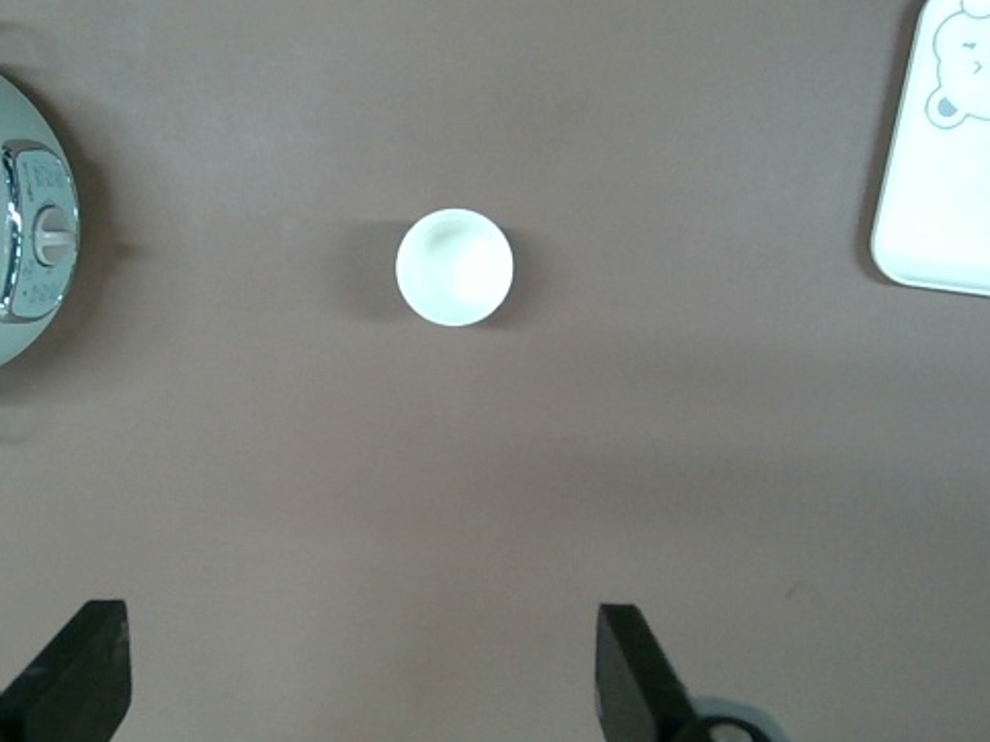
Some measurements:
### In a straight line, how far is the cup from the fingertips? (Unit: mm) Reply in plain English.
396 millimeters, roughly.

